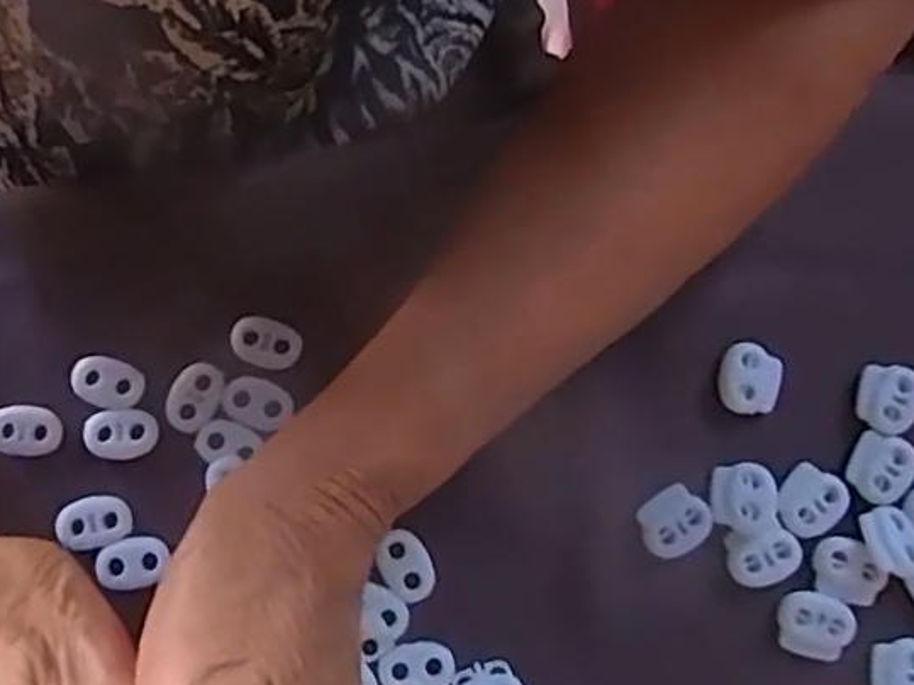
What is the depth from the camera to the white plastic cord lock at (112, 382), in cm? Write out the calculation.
Edge pixels: (70, 382), (145, 382)
Actual span parallel to the image plane ~ 2.3 cm
Span in the image = 145 - 70 = 75 px
Focal length ~ 950 px
Distance = focal length * actual span / span in the image = 950 * 2.3 / 75 = 29.1 cm
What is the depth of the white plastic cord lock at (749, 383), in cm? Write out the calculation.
Edge pixels: (749, 341), (749, 416)
Actual span parallel to the image plane ~ 2.4 cm
Span in the image = 416 - 341 = 75 px
Distance = focal length * actual span / span in the image = 950 * 2.4 / 75 = 30.4 cm
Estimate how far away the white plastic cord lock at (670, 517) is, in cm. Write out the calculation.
Edge pixels: (643, 544), (705, 502)
Actual span parallel to the image plane ~ 2.3 cm
Span in the image = sqrt((705 - 643)**2 + (544 - 502)**2) = 75 px
Distance = focal length * actual span / span in the image = 950 * 2.3 / 75 = 29.1 cm
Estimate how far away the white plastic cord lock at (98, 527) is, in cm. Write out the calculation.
Edge pixels: (54, 523), (133, 523)
Actual span parallel to the image plane ~ 2.4 cm
Span in the image = 133 - 54 = 79 px
Distance = focal length * actual span / span in the image = 950 * 2.4 / 79 = 28.9 cm
